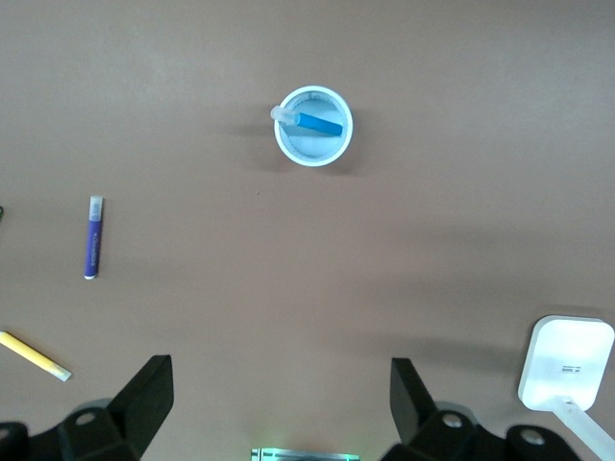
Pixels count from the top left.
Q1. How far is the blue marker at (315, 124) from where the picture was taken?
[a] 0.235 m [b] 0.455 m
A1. [b]

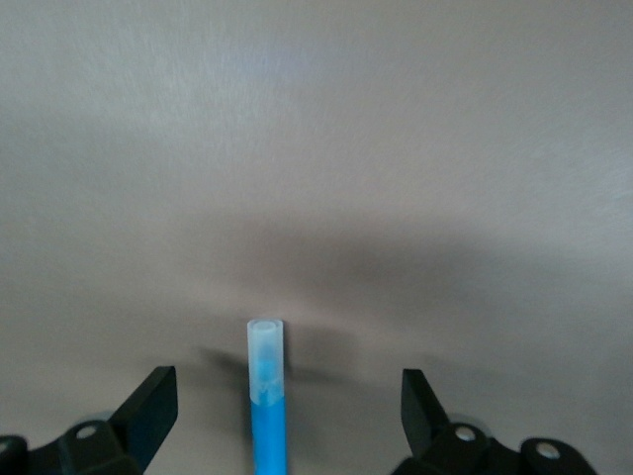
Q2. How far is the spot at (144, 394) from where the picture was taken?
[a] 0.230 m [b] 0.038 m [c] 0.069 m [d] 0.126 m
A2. [d]

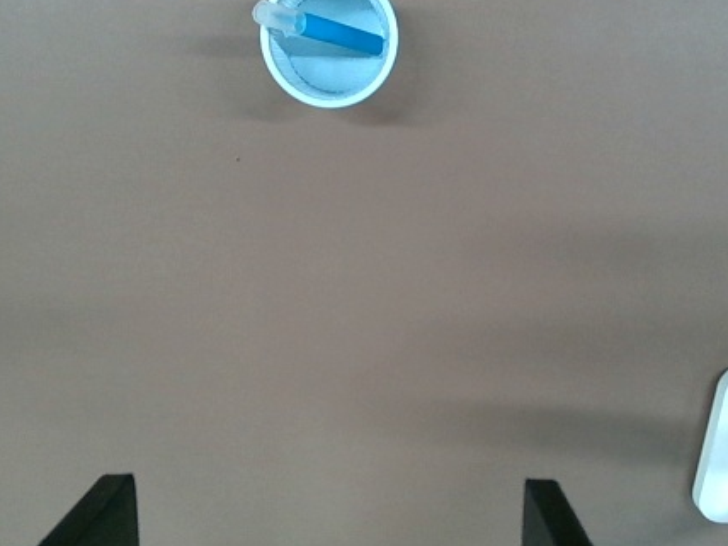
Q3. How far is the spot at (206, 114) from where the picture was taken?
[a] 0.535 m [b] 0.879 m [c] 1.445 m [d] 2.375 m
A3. [a]

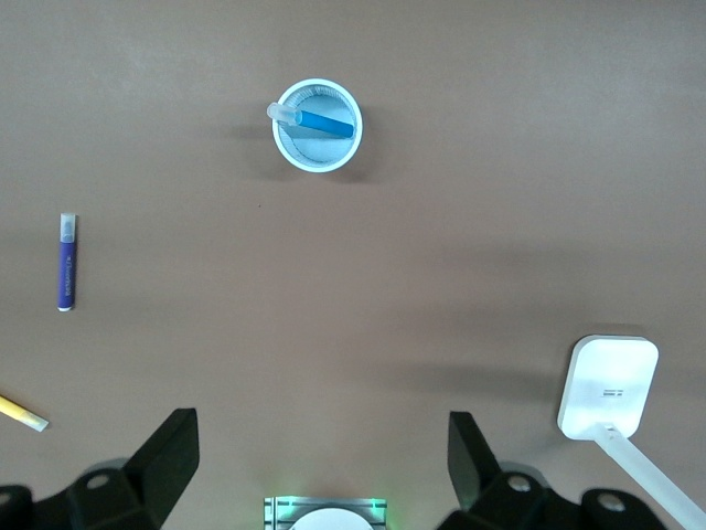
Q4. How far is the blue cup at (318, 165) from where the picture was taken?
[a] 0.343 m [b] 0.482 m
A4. [b]

